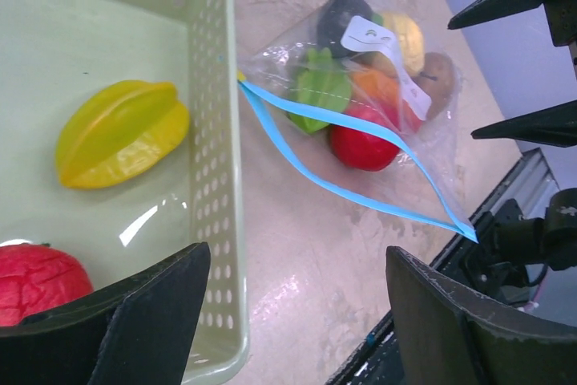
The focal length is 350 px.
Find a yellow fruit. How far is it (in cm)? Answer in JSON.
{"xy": [123, 130], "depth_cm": 21.6}
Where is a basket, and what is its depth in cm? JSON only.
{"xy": [55, 48], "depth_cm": 24.7}
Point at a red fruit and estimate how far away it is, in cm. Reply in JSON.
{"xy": [27, 277], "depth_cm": 16.7}
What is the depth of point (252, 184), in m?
0.314
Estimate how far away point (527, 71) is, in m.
0.641
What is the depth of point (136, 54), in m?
0.278
